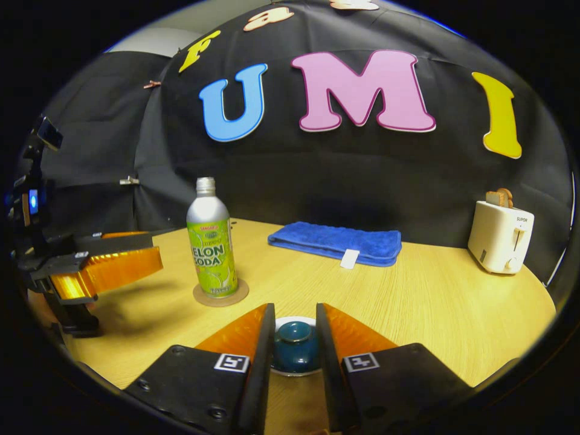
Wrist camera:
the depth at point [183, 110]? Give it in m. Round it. 0.74 metres
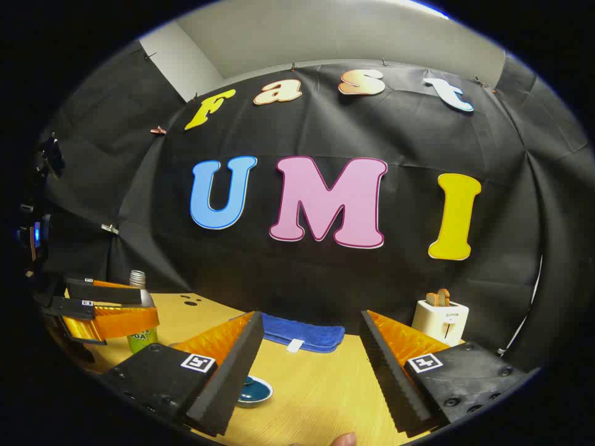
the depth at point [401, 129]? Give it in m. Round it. 0.57 metres
